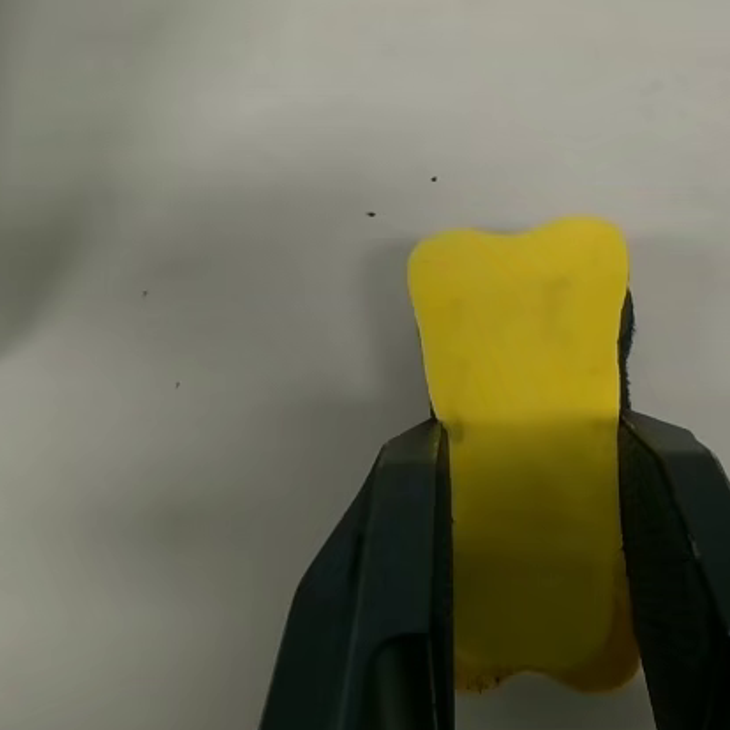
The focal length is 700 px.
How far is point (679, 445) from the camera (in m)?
0.08
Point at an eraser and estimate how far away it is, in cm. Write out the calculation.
Pixel: (528, 432)
Endpoints: (516, 233), (533, 670)
Size in the image = √((533 - 516)² + (670 - 233)²) = 437 px
Real size ≈ 6.0 cm
Distance = focal length · real size / size in the image = 700 · 6.0 / 437 = 9.6 cm
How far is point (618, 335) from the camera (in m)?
0.10
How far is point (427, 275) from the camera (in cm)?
10.1
